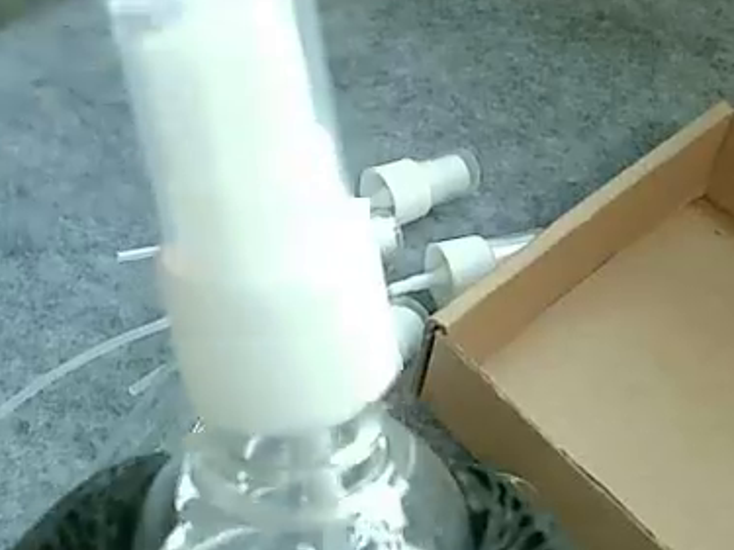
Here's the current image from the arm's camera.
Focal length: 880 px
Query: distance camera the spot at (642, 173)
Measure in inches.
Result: 11.5 in.
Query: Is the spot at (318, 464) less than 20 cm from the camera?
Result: Yes.
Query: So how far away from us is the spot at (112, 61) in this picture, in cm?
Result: 36.8 cm.
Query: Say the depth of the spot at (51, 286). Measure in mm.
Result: 294 mm.
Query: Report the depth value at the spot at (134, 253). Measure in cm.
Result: 30.6 cm.
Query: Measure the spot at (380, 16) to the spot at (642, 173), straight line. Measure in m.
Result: 0.162 m.
